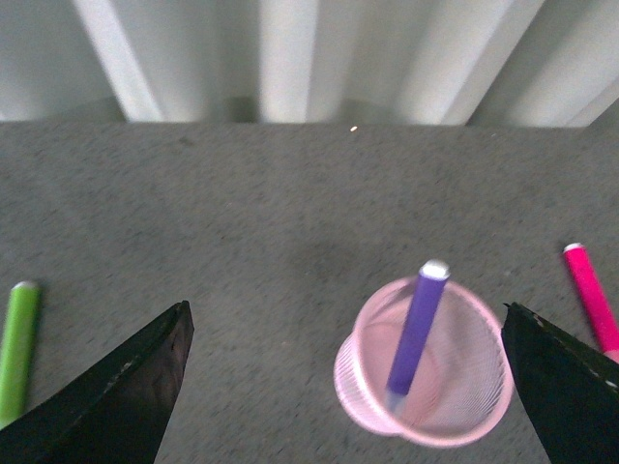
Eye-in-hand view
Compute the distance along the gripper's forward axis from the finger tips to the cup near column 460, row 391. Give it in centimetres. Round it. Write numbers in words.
Eight centimetres.
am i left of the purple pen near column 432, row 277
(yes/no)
Yes.
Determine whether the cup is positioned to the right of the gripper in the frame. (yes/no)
Yes.
